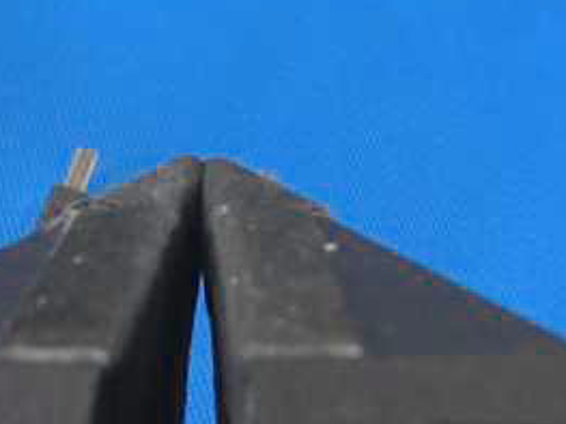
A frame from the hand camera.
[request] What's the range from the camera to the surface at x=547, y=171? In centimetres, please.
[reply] 30.7 centimeters
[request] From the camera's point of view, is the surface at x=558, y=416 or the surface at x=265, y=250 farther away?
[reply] the surface at x=265, y=250
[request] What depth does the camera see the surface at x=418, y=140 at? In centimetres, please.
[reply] 30.3 centimeters
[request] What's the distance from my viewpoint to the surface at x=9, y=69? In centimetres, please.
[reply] 28.5 centimeters
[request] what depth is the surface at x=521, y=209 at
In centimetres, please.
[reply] 29.9 centimeters
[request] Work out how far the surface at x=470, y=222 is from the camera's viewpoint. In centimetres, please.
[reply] 29.3 centimeters
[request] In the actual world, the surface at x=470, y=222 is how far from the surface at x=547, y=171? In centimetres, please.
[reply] 2.6 centimeters
